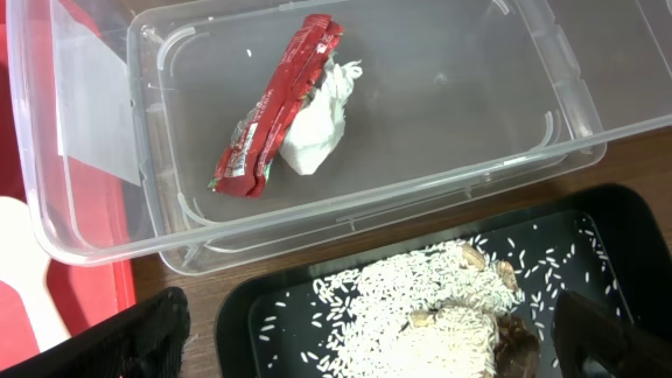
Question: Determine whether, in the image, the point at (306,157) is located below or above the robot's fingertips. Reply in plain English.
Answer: In the image, the point at (306,157) is above the robot's fingertips.

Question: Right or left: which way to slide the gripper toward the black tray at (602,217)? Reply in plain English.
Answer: Measured against the claw, the black tray lies right.

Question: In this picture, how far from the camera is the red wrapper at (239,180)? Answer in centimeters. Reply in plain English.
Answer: The distance between the camera and the red wrapper at (239,180) comes out to 20.9 centimeters.

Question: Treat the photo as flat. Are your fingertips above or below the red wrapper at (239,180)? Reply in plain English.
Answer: The fingertips appear below the red wrapper at (239,180) in the photo.

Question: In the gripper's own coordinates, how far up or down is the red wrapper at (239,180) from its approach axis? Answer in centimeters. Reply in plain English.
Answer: In the end effector's frame, the vertical correction needed to align with the red wrapper at (239,180) is 2.2 centimeters down.

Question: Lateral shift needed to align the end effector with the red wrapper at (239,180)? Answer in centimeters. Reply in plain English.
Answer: In the left-right direction, the red wrapper at (239,180) is displaced from the claw by 7.3 centimeters to the left.

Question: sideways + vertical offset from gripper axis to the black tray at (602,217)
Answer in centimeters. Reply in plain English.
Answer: The sideways and vertical offset from the gripper's axis to the black tray at (602,217) is 16.2 centimeters to the right and 7.0 centimeters down.

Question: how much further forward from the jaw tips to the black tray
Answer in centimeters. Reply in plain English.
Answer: The axial distance from the jaws to the black tray is 15.4 centimeters.

